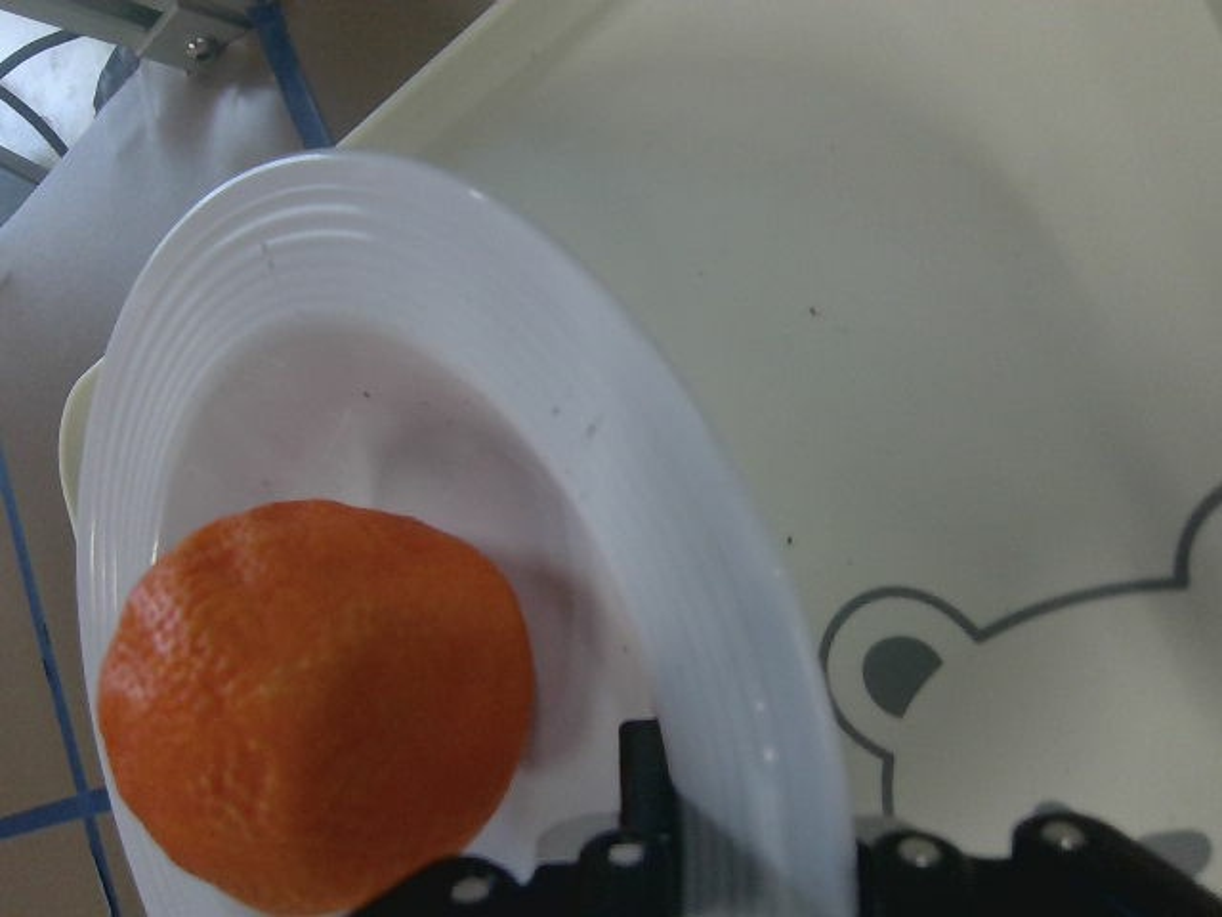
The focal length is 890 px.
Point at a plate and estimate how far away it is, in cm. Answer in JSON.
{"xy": [350, 329], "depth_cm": 15.7}
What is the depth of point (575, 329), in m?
0.122
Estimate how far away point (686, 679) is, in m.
0.121
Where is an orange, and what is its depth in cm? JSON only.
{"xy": [316, 698], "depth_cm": 13.3}
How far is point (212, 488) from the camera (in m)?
0.203
